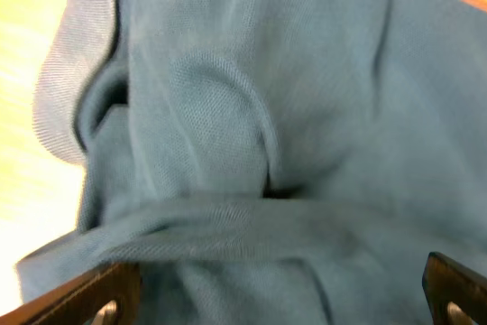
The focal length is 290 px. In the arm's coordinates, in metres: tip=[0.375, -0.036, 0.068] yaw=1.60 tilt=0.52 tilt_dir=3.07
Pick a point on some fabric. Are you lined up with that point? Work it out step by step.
Fabric: at (325, 138)
Going straight down, the gripper lands at: (275, 228)
Gap right in the image ~ 0.028 m
Gap up in the image ~ 0.051 m
Image right, in the arm's axes = (cos(yaw), sin(yaw)) = (cos(1.60), sin(1.60)) = (-0.029, 1.000)
Image up, in the arm's axes = (-sin(yaw), cos(yaw)) = (-1.000, -0.029)
Move = gap right * image right + gap up * image up = 0.028 * (-0.029, 1.000) + 0.051 * (-1.000, -0.029) = (-0.052, 0.027) m
Target = tip + move = (0.375, -0.036) + (-0.052, 0.027) = (0.323, -0.009) m
Length of the move = sqrt((-0.052)**2 + 0.027**2) = 0.059 m
Lined up (within 0.02 m)? 0.059 >= 0.02, so no
